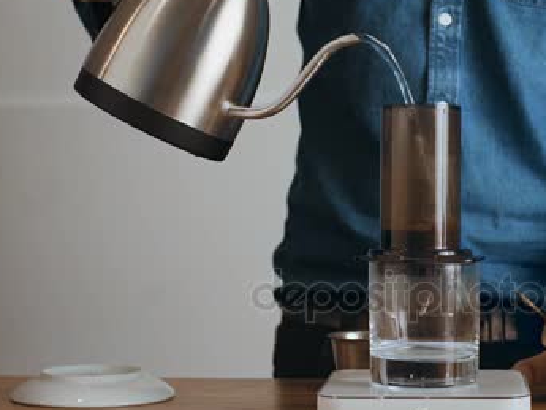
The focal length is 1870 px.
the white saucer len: 13 cm
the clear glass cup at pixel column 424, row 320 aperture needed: 8 cm
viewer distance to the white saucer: 152 cm
